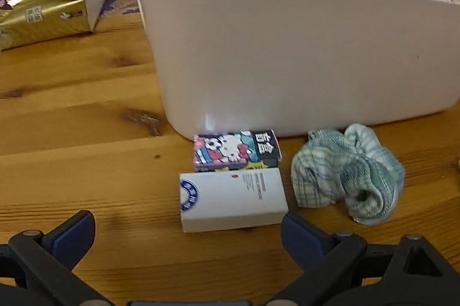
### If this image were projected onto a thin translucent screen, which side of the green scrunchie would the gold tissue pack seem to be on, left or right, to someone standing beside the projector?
Left

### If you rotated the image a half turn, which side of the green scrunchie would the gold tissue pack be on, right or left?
Right

